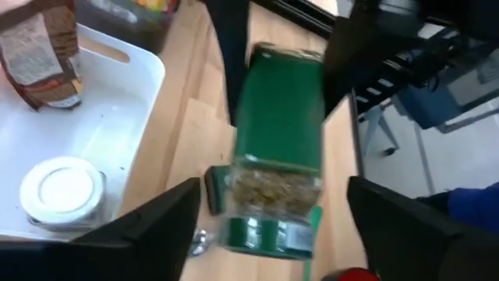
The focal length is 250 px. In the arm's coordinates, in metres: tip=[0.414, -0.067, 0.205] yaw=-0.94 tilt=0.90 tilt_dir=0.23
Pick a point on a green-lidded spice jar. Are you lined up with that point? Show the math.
Green-lidded spice jar: at (273, 194)
Going straight down, the gripper lands at: (275, 186)
Gap right in the picture ≈ -0.001 m
Gap up in the picture ≈ -0.004 m
Picture right, in the arm's axes = (cos(yaw), sin(yaw)) = (cos(-0.94), sin(-0.94)) = (0.590, -0.808)
Picture up, in the arm's axes = (-sin(yaw), cos(yaw)) = (0.808, 0.590)
Move = gap right × picture right + gap up × picture up = -0.001 × (0.590, -0.808) + (-0.004) × (0.808, 0.590) = (-0.004, -0.002) m
Goal = tip + move = (0.414, -0.067) + (-0.004, -0.002) = (0.410, -0.069) m
Distance to move = √((-0.004)² + (-0.002)²) = 0.004 m
Lined up (within 0.02 m)? 0.004 < 0.02, so yes
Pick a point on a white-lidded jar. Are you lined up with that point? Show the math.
White-lidded jar: at (61, 195)
Going straight down, the gripper lands at: (275, 186)
Gap right in the picture ≈ -0.097 m
Gap up in the picture ≈ 0.009 m (measured in the arm's xy plane; from this camera angle, the point appears below the landing spot)
Picture right, in the arm's axes = (cos(yaw), sin(yaw)) = (cos(-0.94), sin(-0.94)) = (0.590, -0.808)
Picture up, in the arm's axes = (-sin(yaw), cos(yaw)) = (0.808, 0.590)
Move = gap right × picture right + gap up × picture up = -0.097 × (0.590, -0.808) + 0.009 × (0.808, 0.590) = (-0.050, 0.084) m
Goal = tip + move = (0.414, -0.067) + (-0.050, 0.084) = (0.364, 0.017) m
Distance to move = √((-0.050)² + 0.084²) = 0.098 m
Lined up (within 0.02 m)? 0.098 ≥ 0.02, so no
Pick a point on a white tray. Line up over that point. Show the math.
White tray: at (94, 133)
Going straight down, the gripper lands at: (275, 186)
Gap right in the picture ≈ -0.108 m
Gap up in the picture ≈ 0.105 m
Picture right, in the arm's axes = (cos(yaw), sin(yaw)) = (cos(-0.94), sin(-0.94)) = (0.590, -0.808)
Picture up, in the arm's axes = (-sin(yaw), cos(yaw)) = (0.808, 0.590)
Move = gap right × picture right + gap up × picture up = -0.108 × (0.590, -0.808) + 0.105 × (0.808, 0.590) = (0.021, 0.149) m
Goal = tip + move = (0.414, -0.067) + (0.021, 0.149) = (0.435, 0.082) m
Distance to move = √(0.021² + 0.149²) = 0.150 m
Lined up already (within 0.02 m)? 0.150 ≥ 0.02, so no
